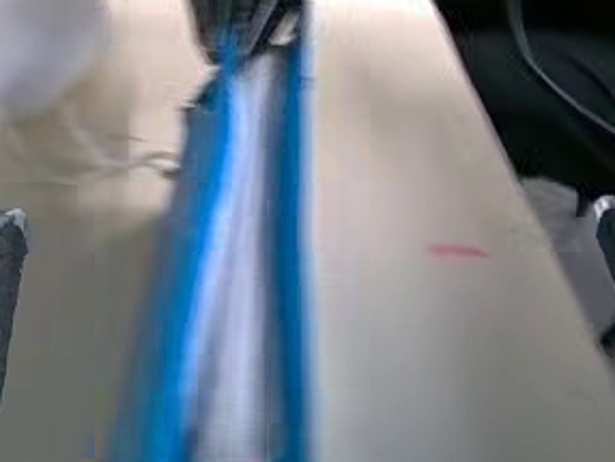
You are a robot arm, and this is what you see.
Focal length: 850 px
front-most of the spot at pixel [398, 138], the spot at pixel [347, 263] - The spot at pixel [347, 263].
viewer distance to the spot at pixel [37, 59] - 28.9 centimeters.
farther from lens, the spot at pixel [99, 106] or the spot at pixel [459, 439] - The spot at pixel [99, 106].
